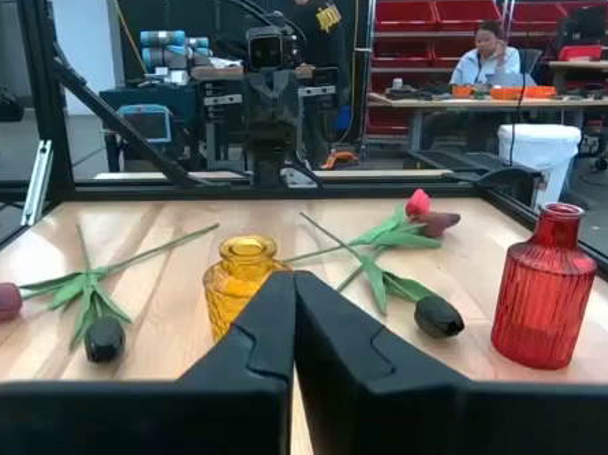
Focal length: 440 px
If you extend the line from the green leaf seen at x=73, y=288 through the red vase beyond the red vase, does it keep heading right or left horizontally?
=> right
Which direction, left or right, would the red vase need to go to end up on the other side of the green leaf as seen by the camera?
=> left
